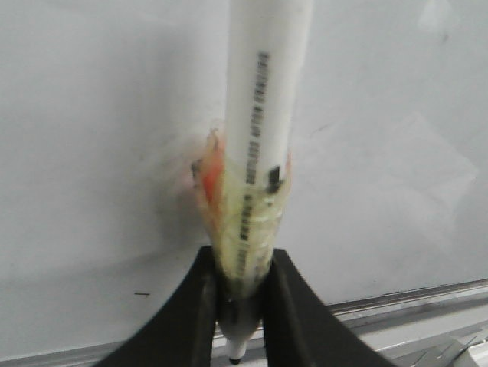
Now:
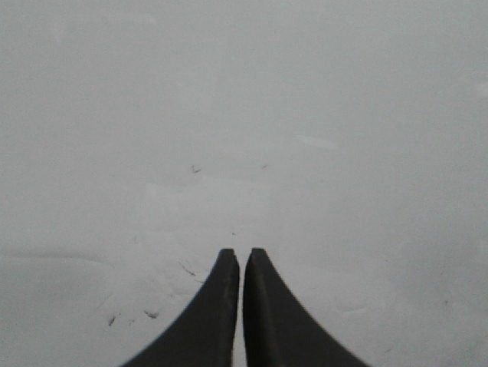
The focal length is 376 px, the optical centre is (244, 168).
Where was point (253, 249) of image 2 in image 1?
on the gripper
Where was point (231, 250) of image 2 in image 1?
on the gripper
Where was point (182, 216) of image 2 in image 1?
out of view
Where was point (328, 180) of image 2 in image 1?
out of view
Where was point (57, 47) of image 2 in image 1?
out of view
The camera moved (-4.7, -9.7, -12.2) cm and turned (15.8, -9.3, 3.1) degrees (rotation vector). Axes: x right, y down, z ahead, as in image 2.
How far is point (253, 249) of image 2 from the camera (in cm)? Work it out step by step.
Same point in image 1: it moves with the camera, so can't triangulate
Depth by eye: about 11.2 cm
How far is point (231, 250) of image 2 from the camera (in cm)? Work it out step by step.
Same point in image 1: it moves with the camera, so can't triangulate
Depth by eye: about 11.1 cm
